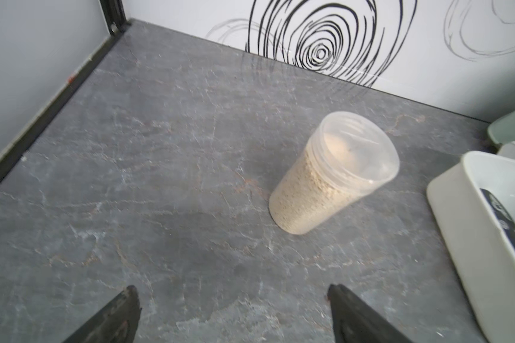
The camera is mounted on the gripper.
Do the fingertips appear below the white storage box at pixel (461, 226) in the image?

Yes

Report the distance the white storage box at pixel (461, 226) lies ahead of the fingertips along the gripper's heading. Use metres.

~0.136 metres

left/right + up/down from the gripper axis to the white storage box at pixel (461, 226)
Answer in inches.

Right 11.2 inches, down 2.8 inches

